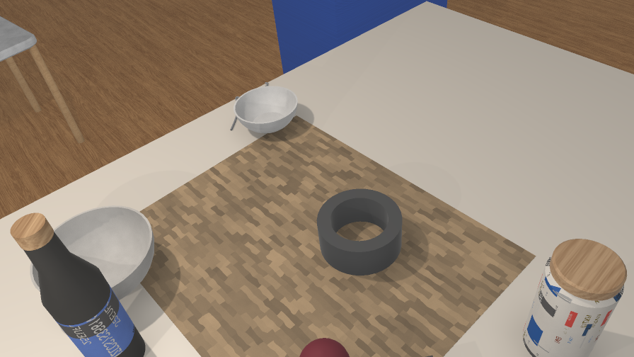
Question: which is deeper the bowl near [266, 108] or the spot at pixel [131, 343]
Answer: the bowl near [266, 108]

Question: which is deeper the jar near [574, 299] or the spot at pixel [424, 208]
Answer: the spot at pixel [424, 208]

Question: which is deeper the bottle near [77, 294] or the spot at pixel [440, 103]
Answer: the spot at pixel [440, 103]

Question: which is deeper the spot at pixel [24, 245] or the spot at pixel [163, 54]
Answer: the spot at pixel [163, 54]

